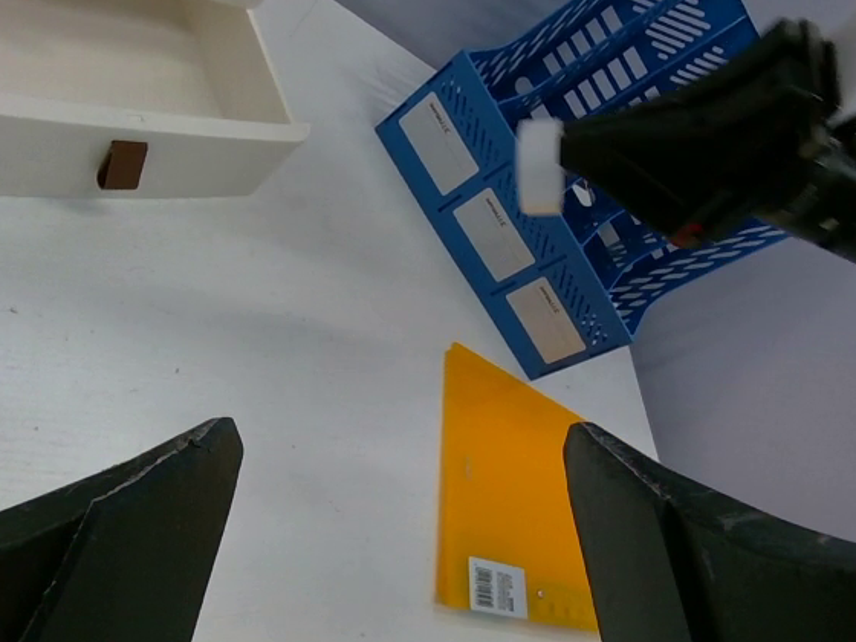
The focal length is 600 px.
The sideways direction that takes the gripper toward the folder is right.
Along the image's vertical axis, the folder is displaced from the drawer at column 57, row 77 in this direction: down.
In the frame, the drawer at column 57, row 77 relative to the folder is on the left.
